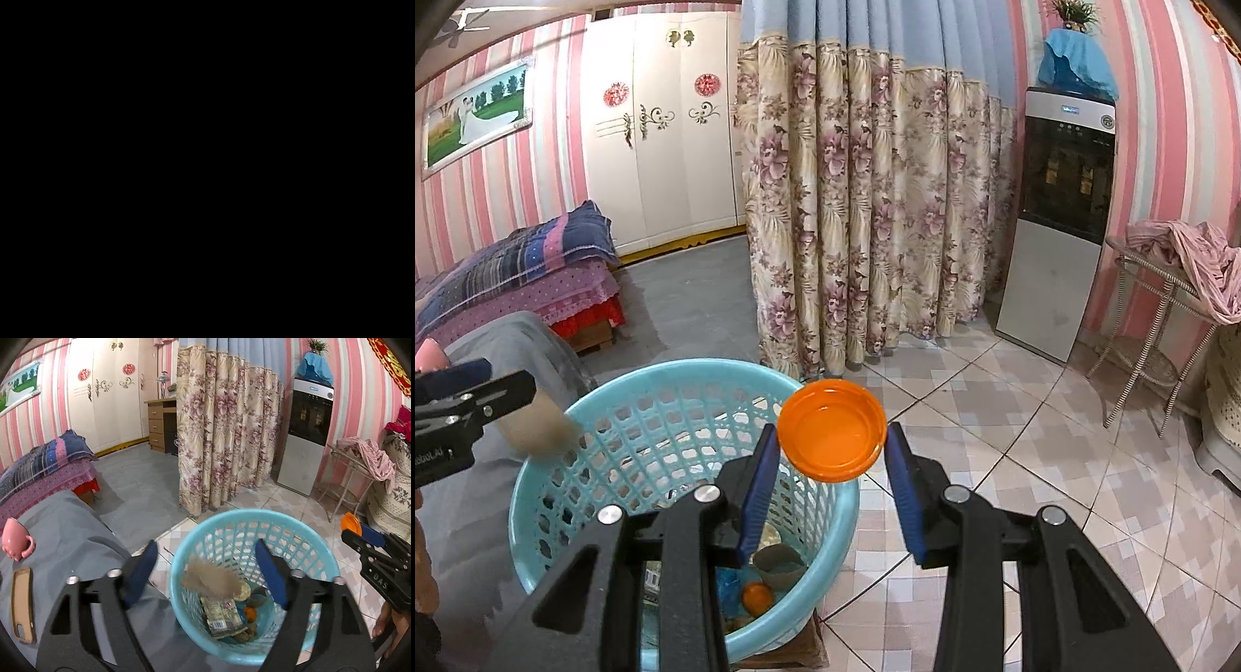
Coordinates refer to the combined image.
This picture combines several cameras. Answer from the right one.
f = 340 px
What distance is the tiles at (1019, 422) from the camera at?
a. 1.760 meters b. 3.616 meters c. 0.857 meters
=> c
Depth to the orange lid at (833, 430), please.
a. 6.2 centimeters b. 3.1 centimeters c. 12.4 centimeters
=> c
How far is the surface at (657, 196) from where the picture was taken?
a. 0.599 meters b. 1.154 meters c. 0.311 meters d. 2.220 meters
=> d
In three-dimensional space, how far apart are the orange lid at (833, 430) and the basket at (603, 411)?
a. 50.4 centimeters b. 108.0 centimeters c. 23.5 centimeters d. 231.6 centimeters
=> c
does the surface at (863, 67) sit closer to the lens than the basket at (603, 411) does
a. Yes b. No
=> b
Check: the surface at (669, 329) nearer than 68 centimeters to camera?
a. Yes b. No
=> b
